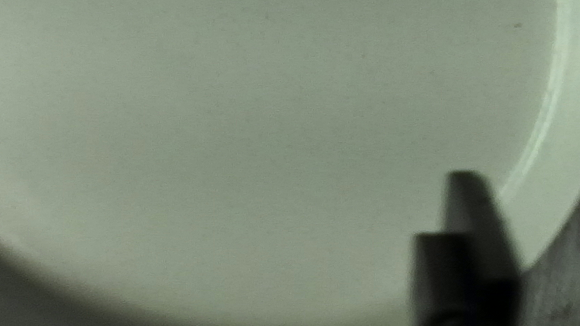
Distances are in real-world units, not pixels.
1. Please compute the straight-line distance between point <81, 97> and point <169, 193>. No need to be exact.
4 centimetres.
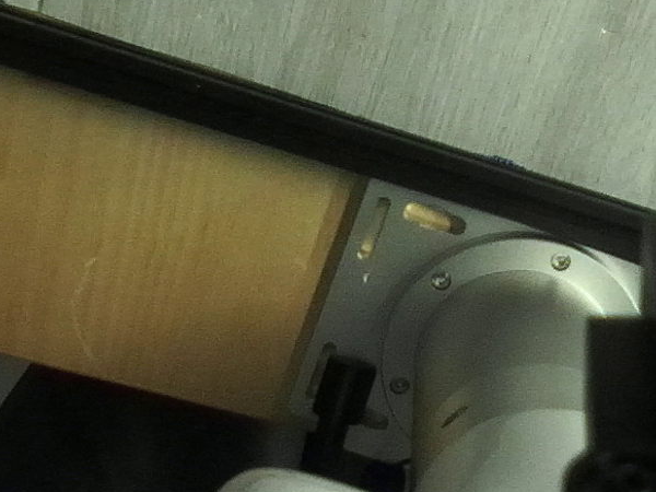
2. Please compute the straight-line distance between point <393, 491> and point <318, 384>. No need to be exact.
26 centimetres.
